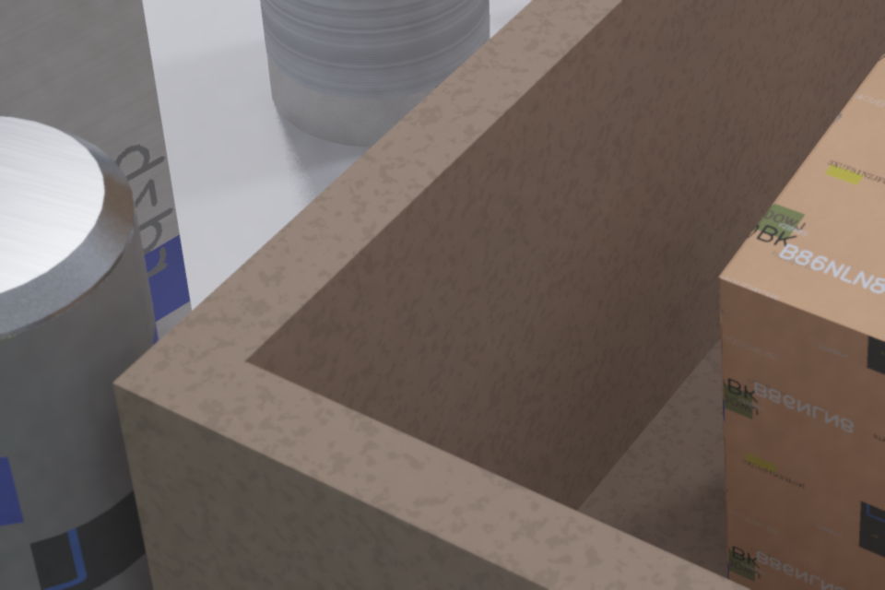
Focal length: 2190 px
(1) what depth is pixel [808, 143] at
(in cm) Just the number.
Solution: 49.6
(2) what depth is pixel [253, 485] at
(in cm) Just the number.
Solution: 31.2
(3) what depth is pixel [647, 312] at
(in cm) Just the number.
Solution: 44.9
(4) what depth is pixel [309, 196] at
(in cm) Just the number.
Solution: 54.0
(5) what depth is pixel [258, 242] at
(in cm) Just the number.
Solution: 52.8
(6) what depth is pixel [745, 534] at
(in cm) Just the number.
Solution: 41.7
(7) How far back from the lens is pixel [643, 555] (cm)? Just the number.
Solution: 28.9
